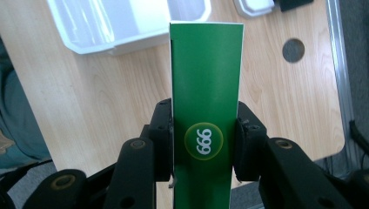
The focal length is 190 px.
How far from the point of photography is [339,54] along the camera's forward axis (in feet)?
3.446

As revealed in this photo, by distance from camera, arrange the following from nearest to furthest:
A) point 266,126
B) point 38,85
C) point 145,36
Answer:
1. point 145,36
2. point 38,85
3. point 266,126

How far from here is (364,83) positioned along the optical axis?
43.50 inches

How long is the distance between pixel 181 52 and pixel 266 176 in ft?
0.193

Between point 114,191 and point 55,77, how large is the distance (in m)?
0.362

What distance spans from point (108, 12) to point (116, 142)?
23.6 cm

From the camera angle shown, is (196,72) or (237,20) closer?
(196,72)

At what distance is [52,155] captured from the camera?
1.157ft

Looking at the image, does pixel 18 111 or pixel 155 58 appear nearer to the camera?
pixel 155 58

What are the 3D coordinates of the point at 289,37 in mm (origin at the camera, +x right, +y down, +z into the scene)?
(211, -133, 377)

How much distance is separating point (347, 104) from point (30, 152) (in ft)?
4.904

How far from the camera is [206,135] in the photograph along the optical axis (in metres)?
0.085

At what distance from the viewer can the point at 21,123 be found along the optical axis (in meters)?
0.408

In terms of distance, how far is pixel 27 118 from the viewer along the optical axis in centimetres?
40.7

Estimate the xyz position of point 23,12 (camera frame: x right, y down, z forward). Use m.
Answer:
(-0.269, -0.154, 0.316)

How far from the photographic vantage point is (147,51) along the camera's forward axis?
1.142ft

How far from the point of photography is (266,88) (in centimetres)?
38.6
